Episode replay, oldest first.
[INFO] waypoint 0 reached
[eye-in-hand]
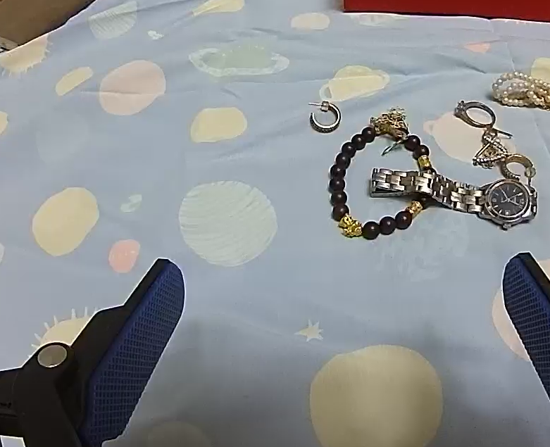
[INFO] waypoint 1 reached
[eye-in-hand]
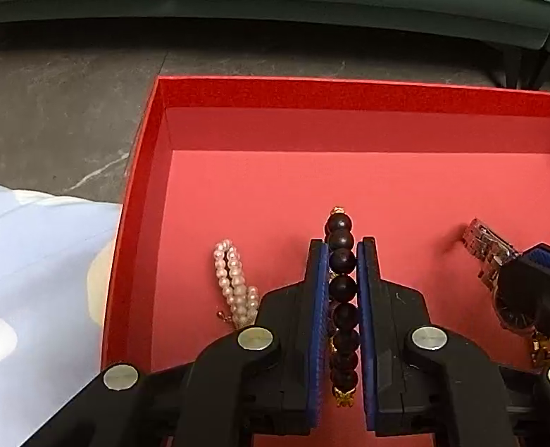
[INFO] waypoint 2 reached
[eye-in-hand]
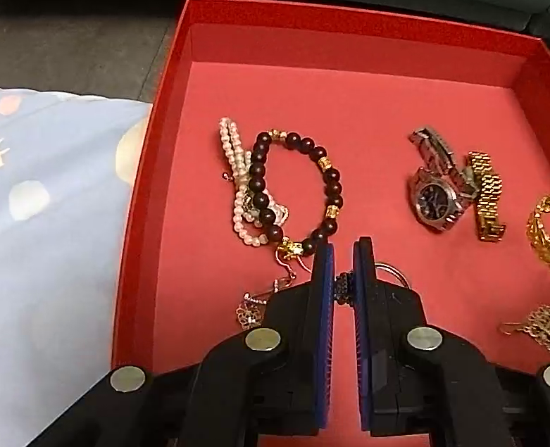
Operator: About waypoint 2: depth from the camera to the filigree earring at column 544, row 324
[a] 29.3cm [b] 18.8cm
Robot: b
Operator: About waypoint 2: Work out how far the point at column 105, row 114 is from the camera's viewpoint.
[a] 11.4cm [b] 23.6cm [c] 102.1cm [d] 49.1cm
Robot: b
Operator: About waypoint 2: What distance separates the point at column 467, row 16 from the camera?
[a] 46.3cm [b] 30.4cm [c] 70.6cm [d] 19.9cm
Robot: c
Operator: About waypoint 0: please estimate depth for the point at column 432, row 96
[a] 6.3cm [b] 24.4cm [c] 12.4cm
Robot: b
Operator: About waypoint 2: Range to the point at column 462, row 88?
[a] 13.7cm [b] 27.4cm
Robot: b
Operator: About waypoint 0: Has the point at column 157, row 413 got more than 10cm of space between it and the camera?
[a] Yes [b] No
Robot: a
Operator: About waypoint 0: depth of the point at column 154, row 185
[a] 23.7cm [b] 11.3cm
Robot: a
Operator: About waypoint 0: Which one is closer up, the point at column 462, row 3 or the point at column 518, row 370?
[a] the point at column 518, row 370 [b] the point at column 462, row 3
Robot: a
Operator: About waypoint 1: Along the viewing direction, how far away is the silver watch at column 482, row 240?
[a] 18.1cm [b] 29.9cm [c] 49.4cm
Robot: a
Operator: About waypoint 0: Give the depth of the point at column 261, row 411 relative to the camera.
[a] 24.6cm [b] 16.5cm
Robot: b
